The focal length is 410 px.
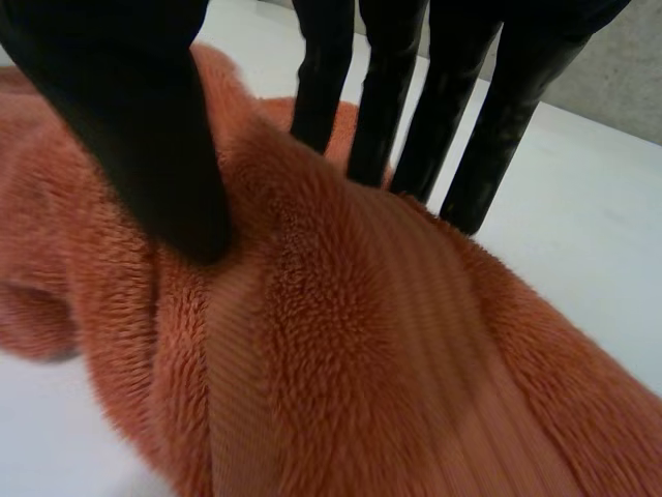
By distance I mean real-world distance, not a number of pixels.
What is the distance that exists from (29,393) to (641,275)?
40.3cm

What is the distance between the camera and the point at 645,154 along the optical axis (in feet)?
1.58

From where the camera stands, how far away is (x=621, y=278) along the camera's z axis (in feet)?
1.00

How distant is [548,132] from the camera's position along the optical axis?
47.7 centimetres

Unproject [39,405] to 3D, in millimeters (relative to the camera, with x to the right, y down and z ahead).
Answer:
(-135, 75, 190)

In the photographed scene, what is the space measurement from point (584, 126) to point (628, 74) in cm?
9.8

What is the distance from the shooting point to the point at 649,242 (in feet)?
1.10

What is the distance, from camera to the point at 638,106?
540mm

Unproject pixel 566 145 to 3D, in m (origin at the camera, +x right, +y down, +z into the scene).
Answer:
(0.265, -0.111, 0.449)

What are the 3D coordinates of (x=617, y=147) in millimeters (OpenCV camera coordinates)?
(346, -117, 482)

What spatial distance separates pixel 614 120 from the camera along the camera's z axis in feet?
1.84

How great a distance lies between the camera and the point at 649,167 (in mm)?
449

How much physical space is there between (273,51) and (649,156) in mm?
472

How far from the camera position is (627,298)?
0.29m

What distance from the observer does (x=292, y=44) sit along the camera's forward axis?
1.822ft
